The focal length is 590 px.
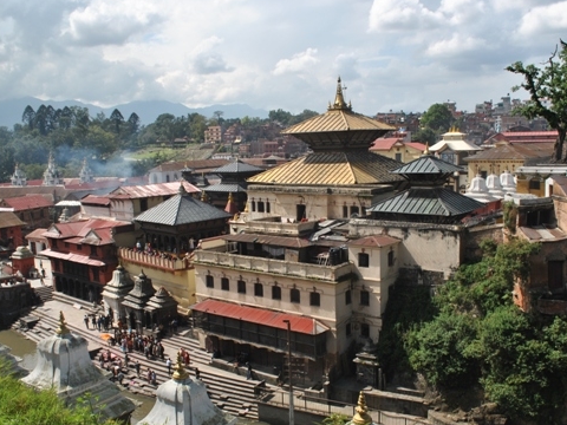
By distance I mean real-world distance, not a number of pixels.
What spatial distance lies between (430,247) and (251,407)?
1308cm

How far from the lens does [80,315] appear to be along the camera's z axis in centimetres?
4602

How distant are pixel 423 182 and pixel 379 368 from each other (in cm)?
1125

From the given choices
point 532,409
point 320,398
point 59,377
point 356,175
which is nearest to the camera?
point 59,377

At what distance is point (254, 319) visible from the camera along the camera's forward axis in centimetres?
3356

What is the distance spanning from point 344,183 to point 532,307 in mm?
16404

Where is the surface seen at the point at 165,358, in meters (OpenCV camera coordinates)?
(-7.33, 9.10, 36.58)

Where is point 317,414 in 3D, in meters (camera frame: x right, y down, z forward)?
(1.71, 10.28, 29.75)

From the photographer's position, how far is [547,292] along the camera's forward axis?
28226 mm

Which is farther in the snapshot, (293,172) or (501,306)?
(293,172)

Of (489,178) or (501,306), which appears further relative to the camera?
(489,178)

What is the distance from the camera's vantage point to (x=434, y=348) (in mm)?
29020

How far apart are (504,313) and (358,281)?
8.04 metres

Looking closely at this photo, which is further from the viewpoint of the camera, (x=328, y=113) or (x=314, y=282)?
(x=328, y=113)

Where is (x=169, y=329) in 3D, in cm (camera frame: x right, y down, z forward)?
(-782, 807, 4029)

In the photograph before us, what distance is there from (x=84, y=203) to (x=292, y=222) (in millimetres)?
26517

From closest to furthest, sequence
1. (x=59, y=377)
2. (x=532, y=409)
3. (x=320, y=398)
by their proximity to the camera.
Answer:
(x=59, y=377) → (x=532, y=409) → (x=320, y=398)

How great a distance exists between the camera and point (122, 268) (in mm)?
44378

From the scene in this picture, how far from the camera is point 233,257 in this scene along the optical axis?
118 ft

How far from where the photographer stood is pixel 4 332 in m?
47.1

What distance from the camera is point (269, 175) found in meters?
46.3

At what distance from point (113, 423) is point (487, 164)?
5628 cm

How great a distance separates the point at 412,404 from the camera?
96.2 feet
